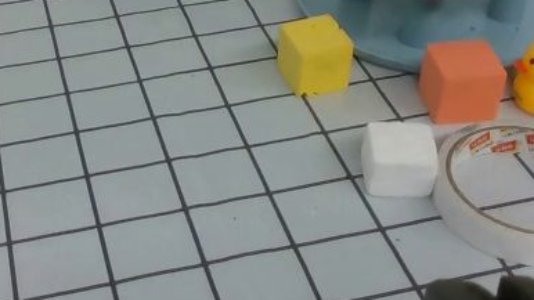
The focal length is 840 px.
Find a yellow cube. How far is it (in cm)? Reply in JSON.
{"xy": [314, 44], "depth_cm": 50.7}
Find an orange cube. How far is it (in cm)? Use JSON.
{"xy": [461, 72], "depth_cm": 48.3}
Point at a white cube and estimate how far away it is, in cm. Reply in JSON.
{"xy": [400, 158], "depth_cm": 44.2}
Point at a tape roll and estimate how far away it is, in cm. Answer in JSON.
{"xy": [523, 245], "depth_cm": 41.3}
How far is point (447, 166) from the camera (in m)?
0.448
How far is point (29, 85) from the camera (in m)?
0.543
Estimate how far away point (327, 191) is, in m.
0.463
